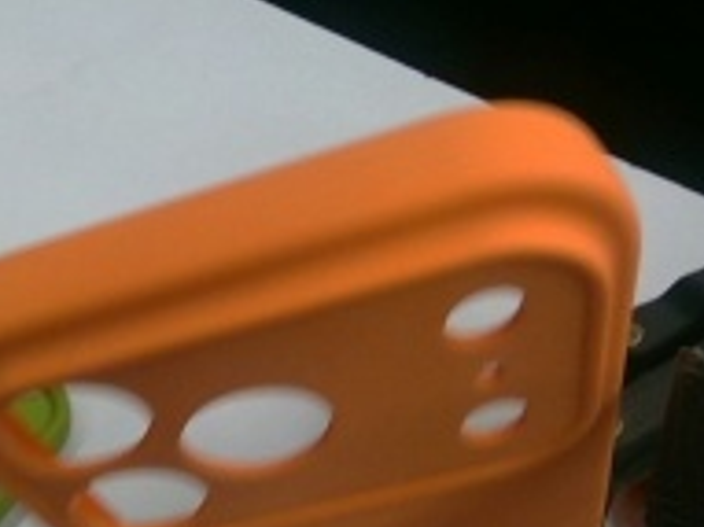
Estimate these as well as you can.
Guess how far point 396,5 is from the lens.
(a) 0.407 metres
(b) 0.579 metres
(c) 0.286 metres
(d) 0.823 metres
(d)
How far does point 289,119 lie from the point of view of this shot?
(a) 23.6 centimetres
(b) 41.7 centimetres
(b)
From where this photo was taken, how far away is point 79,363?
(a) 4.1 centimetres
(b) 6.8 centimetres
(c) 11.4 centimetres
(b)
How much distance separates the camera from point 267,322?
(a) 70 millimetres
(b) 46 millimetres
(a)
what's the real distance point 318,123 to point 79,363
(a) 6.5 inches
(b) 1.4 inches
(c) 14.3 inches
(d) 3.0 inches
(c)
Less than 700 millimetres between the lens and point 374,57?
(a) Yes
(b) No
(a)
